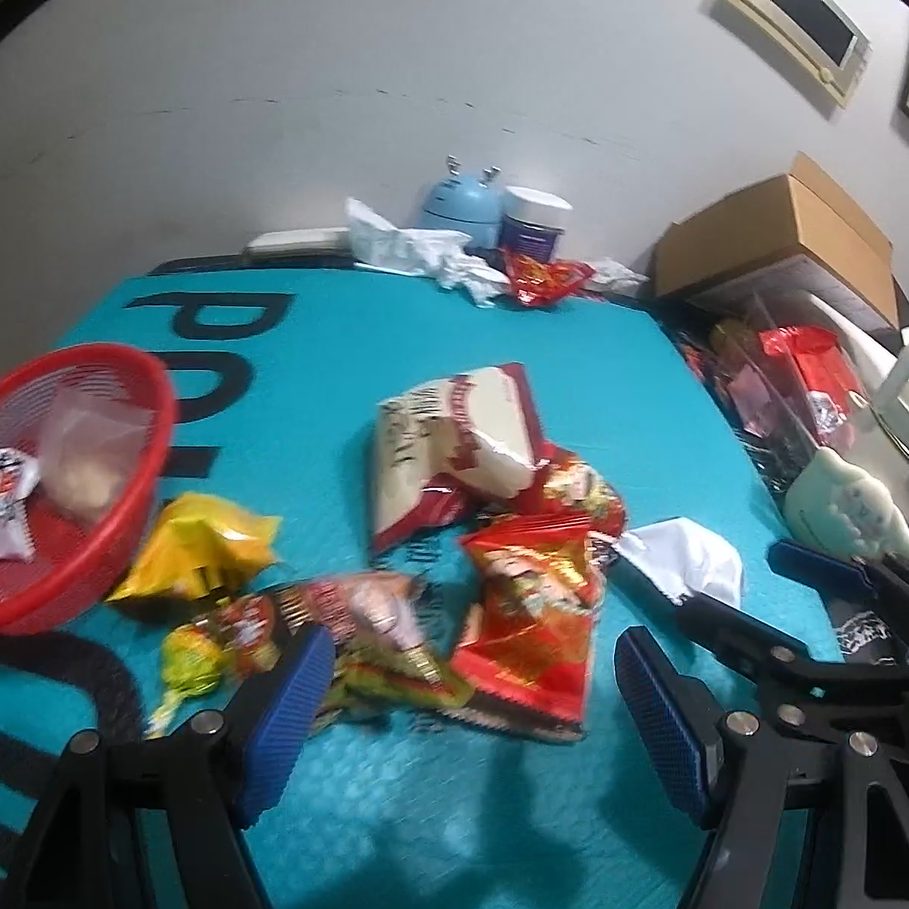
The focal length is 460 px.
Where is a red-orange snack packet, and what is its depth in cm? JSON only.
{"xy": [524, 648], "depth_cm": 15.1}
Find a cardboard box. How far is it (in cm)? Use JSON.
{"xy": [787, 232], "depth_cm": 28.6}
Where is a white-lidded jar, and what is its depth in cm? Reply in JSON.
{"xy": [532, 215], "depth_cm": 40.1}
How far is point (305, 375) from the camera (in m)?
0.285
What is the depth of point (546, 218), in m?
0.404
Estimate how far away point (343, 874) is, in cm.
12.0
